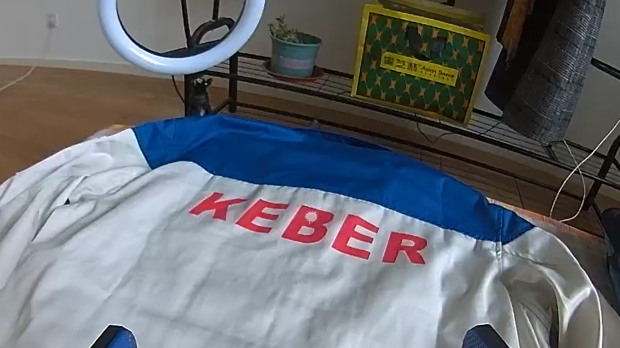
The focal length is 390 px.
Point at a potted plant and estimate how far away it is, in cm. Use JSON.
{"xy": [295, 50], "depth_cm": 97.6}
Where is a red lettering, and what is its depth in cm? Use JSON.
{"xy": [347, 233], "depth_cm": 40.1}
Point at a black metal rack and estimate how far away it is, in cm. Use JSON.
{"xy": [597, 166], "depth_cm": 105.9}
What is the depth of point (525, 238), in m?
0.405
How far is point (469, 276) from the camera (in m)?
0.362
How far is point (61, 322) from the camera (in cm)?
28.1
